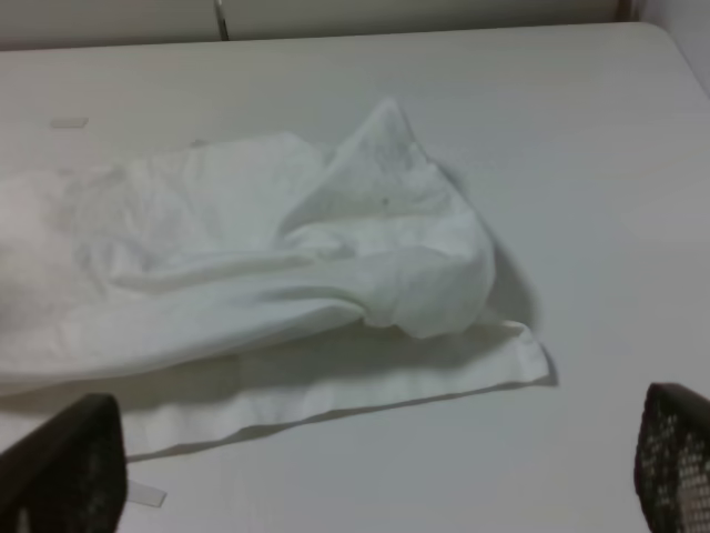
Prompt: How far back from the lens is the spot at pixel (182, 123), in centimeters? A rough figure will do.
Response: approximately 58 cm

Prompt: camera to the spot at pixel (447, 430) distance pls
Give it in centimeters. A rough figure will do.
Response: approximately 39 cm

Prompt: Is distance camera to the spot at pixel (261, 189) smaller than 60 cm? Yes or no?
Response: yes

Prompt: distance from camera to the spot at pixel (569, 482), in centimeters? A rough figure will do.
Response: approximately 37 cm

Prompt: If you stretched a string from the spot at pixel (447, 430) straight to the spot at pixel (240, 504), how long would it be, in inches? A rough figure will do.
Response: approximately 5 in

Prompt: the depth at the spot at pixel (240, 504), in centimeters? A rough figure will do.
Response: approximately 37 cm

